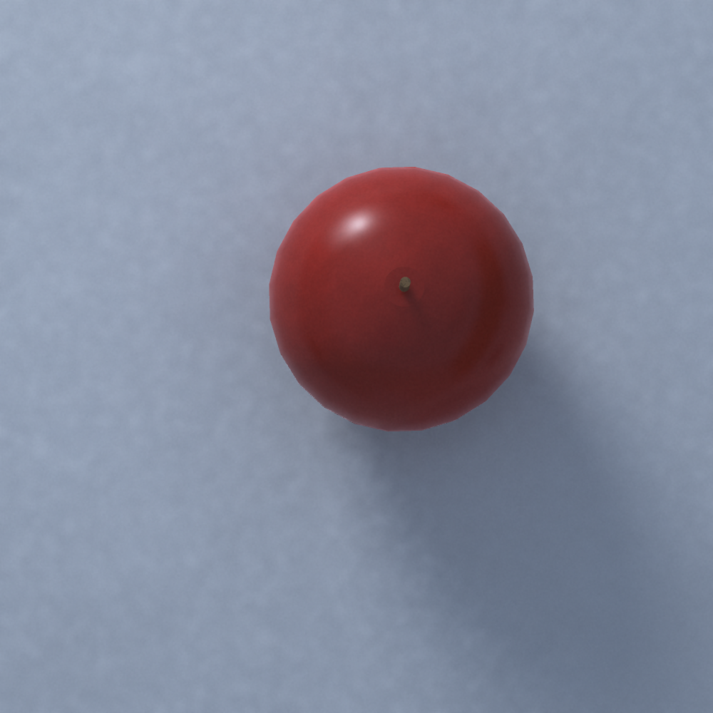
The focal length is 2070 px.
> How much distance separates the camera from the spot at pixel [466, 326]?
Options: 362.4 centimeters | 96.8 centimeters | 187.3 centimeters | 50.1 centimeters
50.1 centimeters
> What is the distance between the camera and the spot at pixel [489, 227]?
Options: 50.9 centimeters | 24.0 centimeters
50.9 centimeters
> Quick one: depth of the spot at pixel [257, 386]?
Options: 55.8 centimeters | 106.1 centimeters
55.8 centimeters
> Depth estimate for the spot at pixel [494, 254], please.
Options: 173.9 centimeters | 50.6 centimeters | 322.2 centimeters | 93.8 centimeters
50.6 centimeters
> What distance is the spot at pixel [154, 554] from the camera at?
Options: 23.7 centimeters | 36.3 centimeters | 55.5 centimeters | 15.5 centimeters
55.5 centimeters
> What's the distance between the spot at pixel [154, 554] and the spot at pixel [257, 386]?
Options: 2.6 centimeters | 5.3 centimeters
5.3 centimeters
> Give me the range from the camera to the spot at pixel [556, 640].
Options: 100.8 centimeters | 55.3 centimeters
55.3 centimeters
